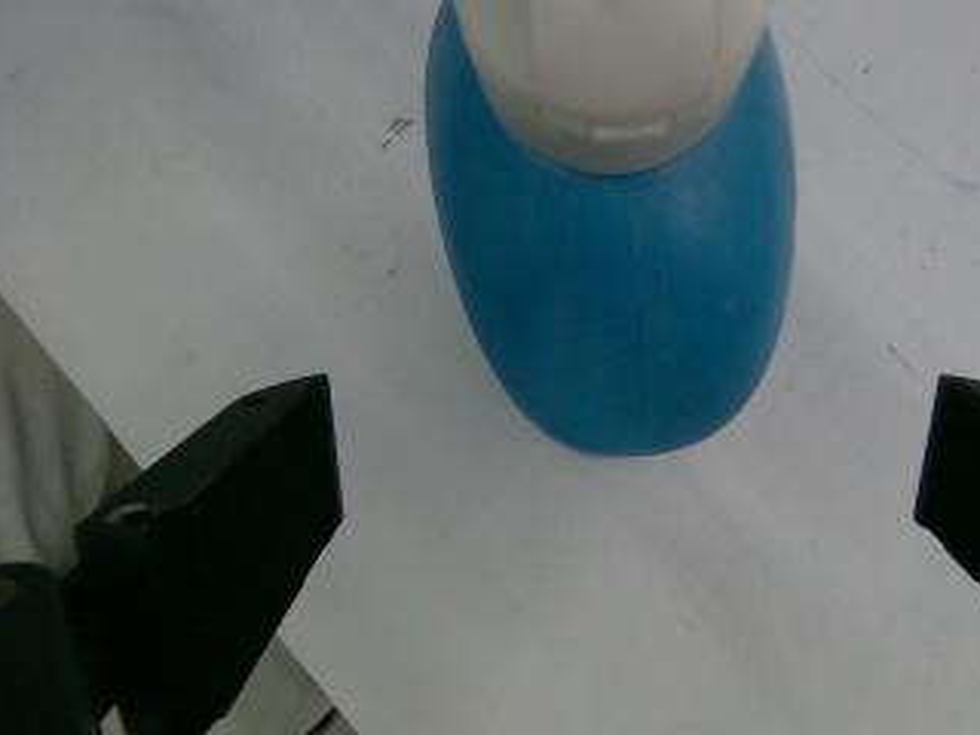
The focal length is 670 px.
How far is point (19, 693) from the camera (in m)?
0.047
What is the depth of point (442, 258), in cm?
25.7
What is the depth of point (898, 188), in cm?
25.3
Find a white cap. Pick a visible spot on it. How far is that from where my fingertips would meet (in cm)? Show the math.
Where the fingertips would meet: at (618, 405), depth ≈ 11.2 cm
White cap: at (607, 75), depth ≈ 6.5 cm
Forward = object depth − fingertip depth = 6.5 − 11.2 = -4.7 cm
Right of the fingertips ≈ -0.5 cm
Down from the fingertips ≈ -3.5 cm
Total distance = √(forward² + right² + down²) = √((-4.7)² + (-0.5)² + (-3.5)²) = 5.9 cm
